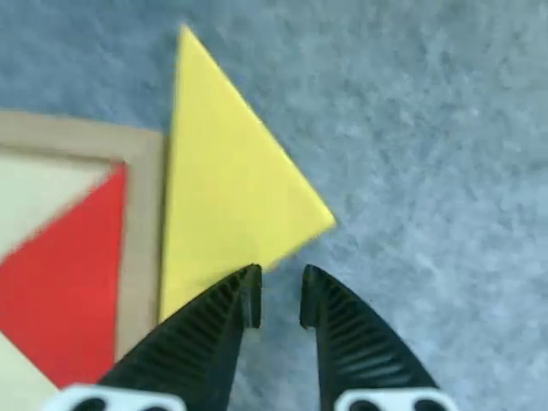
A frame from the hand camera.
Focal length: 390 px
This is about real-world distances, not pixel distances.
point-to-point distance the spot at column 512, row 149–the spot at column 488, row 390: 7.7 cm.
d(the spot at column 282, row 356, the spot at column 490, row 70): 9.9 cm.
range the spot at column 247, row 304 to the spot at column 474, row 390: 7.9 cm.
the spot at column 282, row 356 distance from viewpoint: 12.1 cm.
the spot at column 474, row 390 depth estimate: 12.4 cm.
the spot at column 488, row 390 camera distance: 12.4 cm.
